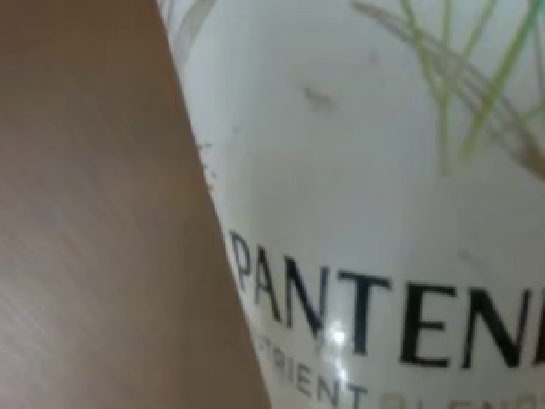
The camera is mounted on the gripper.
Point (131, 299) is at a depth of 6.1 inches.
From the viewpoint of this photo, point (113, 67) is 5.5 inches away.
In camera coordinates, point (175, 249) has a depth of 5.8 inches.
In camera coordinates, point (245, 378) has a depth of 5.9 inches.
